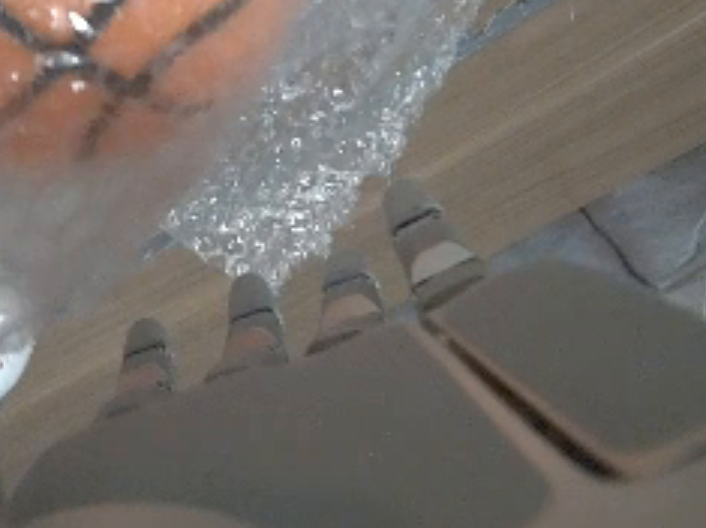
Prompt: Tell me if pixel <638, 13> is farther away than pixel <641, 274>.
Response: no

Prompt: Find the distance between pixel <121, 331> and the camera.
Response: 44.2 centimetres

Prompt: Tell me how far into the scene pixel <554, 85> sits, measured from the camera.
Response: 42.9 centimetres

Prompt: Is pixel <614, 43> more distant from the camera than 66 centimetres?
Response: no

Prompt: Report the depth value at pixel <43, 430>.
Response: 51.7 centimetres

Prompt: How far is pixel <449, 103> from me, looking through this camera?
Response: 39.5 centimetres

